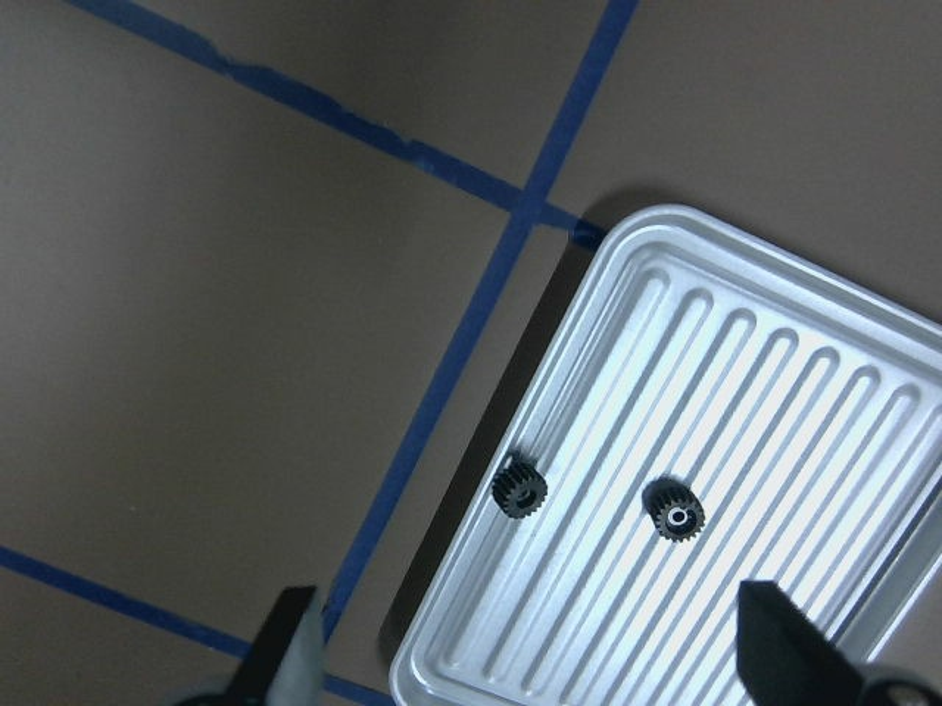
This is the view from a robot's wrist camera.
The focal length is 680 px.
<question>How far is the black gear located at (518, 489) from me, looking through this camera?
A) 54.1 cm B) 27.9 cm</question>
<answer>B</answer>
